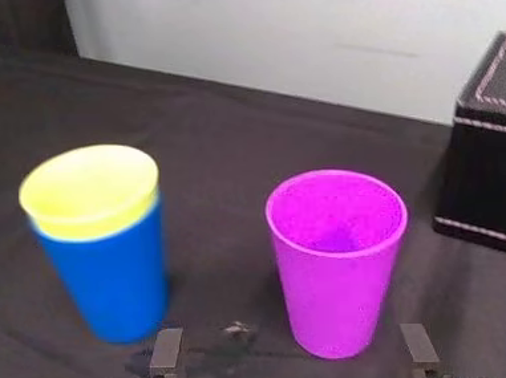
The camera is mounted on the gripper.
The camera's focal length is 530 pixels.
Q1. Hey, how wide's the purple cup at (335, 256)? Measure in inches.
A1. about 2.2 inches

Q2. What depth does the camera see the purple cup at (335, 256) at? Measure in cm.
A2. about 21.6 centimetres

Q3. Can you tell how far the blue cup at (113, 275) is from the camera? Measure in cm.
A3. about 24.7 centimetres

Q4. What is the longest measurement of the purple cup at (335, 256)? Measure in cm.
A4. about 9.2 centimetres

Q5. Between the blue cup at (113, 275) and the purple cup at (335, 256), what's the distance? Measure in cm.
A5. about 10.5 centimetres

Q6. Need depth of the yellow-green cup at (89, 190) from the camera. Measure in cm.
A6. about 28.2 centimetres

